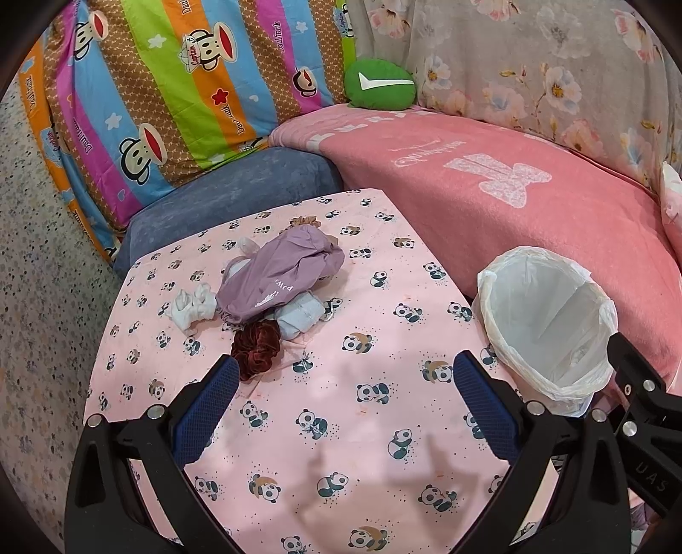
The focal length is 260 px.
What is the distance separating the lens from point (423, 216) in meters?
0.561

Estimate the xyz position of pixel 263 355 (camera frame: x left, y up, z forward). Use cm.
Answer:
(9.0, -8.2, 26.5)

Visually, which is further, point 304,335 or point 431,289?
point 431,289

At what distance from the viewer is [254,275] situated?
0.338 meters

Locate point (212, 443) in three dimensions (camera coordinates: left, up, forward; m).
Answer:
(0.154, -0.188, 0.228)

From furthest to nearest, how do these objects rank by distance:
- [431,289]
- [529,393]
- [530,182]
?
[530,182], [431,289], [529,393]

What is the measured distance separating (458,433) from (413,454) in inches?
1.99

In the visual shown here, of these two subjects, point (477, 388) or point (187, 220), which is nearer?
point (477, 388)

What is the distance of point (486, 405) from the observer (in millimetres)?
76

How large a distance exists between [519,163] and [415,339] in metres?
0.586

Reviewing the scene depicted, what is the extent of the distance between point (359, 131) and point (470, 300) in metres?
0.627

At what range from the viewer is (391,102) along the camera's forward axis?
39.96 inches

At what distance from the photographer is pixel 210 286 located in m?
0.397

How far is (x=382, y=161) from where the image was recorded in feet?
1.952

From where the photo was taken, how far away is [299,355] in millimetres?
304

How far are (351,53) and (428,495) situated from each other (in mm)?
1520

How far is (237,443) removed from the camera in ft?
0.754

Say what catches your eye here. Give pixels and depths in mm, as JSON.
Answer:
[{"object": "purple bag", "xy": [279, 277], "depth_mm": 311}, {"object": "panda-print table", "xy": [341, 469], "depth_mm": 207}, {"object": "dark red scrunchie", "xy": [256, 347], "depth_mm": 286}, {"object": "pale blue roll", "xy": [299, 320], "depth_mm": 299}]
